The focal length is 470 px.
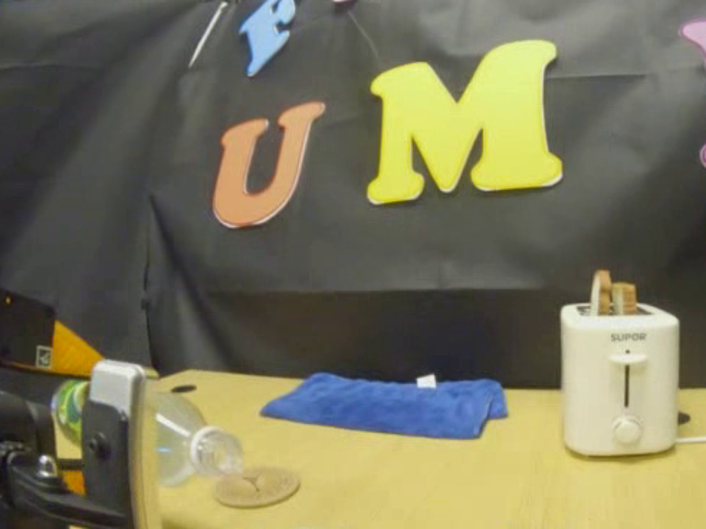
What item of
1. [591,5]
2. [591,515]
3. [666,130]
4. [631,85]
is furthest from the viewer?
[591,5]

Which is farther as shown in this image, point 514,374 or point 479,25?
point 479,25

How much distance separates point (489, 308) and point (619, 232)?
0.241 m

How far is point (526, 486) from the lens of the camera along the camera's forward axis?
349mm

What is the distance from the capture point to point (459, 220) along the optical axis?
72.9cm

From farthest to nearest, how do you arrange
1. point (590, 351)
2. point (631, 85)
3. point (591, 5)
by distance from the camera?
point (591, 5), point (631, 85), point (590, 351)

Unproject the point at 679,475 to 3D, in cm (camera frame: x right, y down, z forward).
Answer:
(28.5, 22.0, 29.6)

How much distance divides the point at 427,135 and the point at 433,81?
0.129 metres

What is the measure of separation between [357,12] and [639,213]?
0.838 metres

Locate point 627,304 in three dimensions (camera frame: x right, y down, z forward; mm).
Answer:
(305, 45, 443)

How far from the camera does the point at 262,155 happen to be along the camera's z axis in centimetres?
103.3

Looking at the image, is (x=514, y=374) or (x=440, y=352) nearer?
(x=514, y=374)

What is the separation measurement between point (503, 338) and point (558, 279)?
13.9cm

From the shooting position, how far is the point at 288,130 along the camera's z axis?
3.275ft

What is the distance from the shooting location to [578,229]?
602 millimetres

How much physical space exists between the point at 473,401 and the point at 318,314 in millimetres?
378

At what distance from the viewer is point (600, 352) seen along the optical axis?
38.2cm

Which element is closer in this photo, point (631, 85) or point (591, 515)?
point (591, 515)

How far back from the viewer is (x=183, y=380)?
0.975 metres

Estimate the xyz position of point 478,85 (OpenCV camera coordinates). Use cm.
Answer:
(18.3, -35.8, 72.6)

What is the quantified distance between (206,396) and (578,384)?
67.8cm

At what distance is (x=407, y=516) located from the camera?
330 mm

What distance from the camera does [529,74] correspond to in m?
0.669
